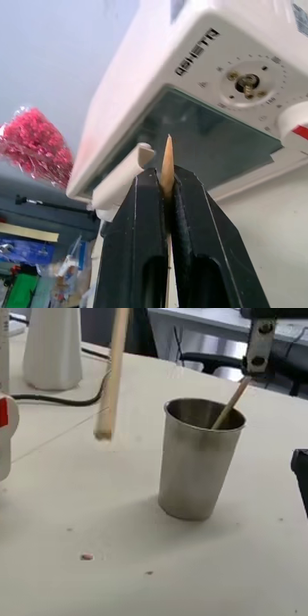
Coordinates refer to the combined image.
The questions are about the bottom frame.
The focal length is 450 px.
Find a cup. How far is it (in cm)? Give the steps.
Position in the image: (200, 458)
Endpoints: (197, 521), (205, 398)
Size in the image = sqrt((205 - 197)^2 + (521 - 398)^2) = 123 px
Physical size ≈ 10.0 cm
Distance from the camera = focal length * physical size / size in the image = 450 * 10.0 / 123 = 36.6 cm
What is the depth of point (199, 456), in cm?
33.5
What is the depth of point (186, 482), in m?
0.35
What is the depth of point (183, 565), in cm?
31.9
